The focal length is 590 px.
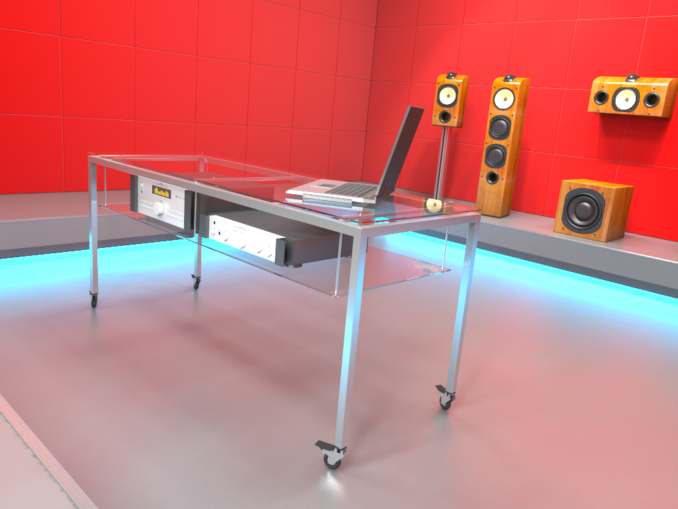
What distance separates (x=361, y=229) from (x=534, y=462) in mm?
893

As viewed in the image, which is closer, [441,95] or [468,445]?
[468,445]

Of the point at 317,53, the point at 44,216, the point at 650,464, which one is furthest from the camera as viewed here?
the point at 317,53

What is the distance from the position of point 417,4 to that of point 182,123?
2.47m

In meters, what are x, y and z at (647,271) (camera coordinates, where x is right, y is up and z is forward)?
(1.85, -0.10, 3.52)

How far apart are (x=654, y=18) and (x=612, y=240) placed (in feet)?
5.14

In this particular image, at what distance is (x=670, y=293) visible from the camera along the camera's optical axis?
363 cm

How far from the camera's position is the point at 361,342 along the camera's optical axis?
249 centimetres

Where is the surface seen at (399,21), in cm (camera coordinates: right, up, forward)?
(57, 219, 553)

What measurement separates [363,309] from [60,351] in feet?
4.52

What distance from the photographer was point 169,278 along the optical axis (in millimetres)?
3132

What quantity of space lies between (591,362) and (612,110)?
2.31m

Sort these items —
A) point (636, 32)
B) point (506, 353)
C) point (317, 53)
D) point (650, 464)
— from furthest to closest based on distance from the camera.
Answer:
point (317, 53) → point (636, 32) → point (506, 353) → point (650, 464)

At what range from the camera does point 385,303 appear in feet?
9.96

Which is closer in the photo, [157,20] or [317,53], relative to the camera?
[157,20]

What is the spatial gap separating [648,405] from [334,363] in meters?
1.16

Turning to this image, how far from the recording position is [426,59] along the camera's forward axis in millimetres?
5374

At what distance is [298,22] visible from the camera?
505 centimetres

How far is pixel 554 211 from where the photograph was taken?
4.70m

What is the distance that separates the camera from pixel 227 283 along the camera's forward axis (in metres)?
3.13

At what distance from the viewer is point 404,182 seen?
5707 mm

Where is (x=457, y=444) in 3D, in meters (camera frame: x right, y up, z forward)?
(0.36, -0.57, 1.77)

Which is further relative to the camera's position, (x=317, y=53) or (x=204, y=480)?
(x=317, y=53)
